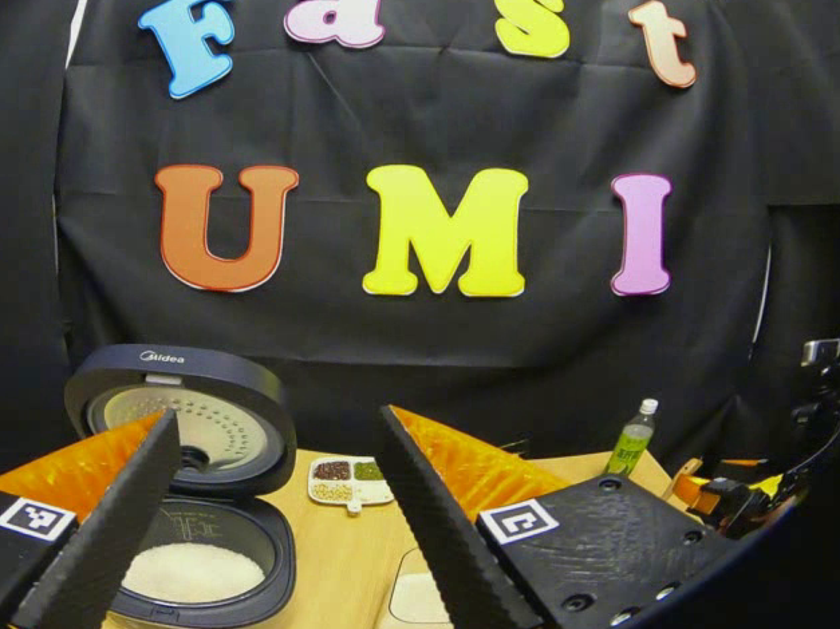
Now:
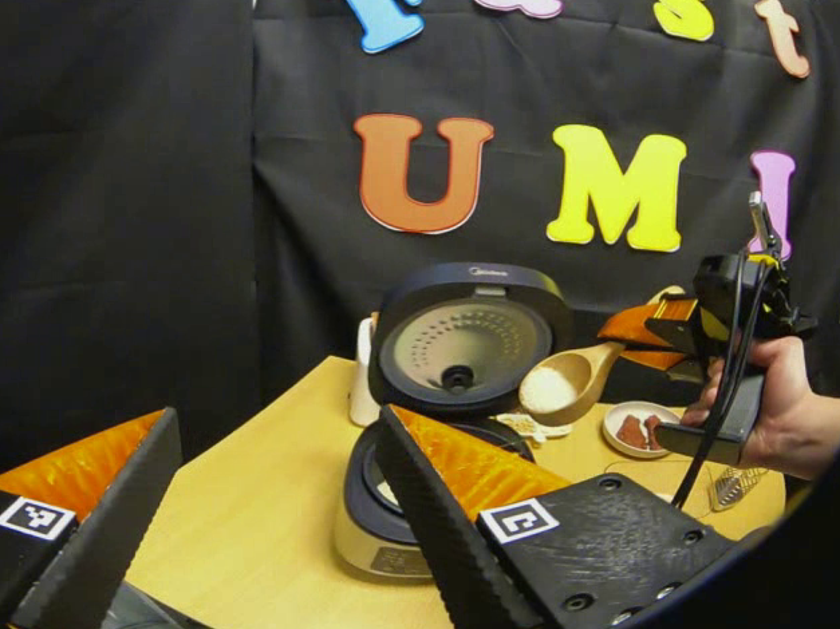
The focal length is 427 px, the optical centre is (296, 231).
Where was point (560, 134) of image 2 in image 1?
[375, 176]
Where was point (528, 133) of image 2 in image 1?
[339, 177]
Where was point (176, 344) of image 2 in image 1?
out of view
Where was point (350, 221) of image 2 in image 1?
[151, 279]
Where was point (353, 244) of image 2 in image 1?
[155, 303]
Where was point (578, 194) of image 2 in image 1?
[396, 242]
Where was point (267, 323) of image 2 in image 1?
hidden
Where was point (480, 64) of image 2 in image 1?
[288, 105]
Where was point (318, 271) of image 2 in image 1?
[126, 329]
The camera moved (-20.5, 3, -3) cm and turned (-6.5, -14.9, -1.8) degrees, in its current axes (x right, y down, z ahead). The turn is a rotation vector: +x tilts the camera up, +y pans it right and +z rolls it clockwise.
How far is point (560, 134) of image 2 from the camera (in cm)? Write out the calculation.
In image 1: (375, 176)
Lens distortion: too large to triangulate
Depth ≈ 77.2 cm
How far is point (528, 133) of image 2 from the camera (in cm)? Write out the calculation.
In image 1: (339, 177)
Lens distortion: too large to triangulate
Depth ≈ 80.9 cm
